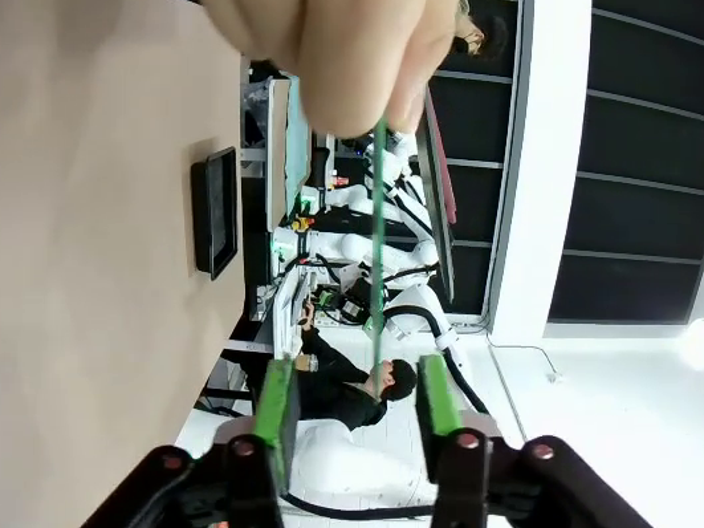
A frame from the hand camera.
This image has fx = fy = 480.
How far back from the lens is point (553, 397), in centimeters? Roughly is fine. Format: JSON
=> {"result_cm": 431}
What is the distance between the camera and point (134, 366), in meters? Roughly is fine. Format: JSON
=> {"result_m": 0.50}
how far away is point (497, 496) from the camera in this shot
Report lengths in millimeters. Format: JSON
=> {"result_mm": 106}
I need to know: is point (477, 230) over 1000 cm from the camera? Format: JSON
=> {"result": false}
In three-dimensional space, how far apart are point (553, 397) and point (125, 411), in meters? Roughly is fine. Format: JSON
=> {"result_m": 4.58}
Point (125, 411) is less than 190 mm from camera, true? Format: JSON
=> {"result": false}
